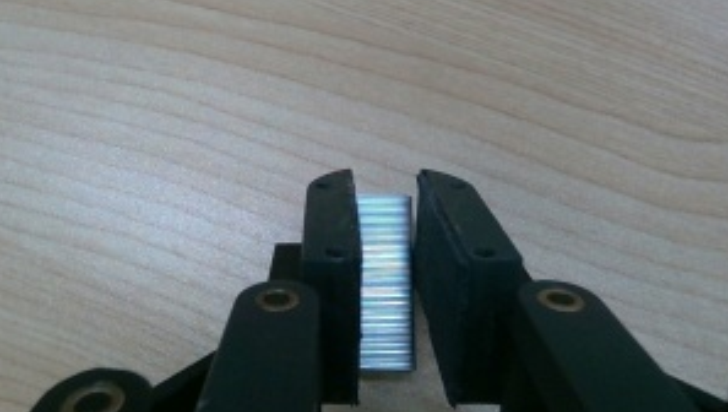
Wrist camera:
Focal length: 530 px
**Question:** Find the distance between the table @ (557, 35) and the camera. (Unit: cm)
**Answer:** 14.0 cm.

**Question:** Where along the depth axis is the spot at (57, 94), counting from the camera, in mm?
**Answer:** 134 mm.

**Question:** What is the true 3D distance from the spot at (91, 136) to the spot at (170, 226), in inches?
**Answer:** 1.3 in.

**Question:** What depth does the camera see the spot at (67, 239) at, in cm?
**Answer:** 12.1 cm.

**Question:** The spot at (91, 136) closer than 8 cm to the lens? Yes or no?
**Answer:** No.

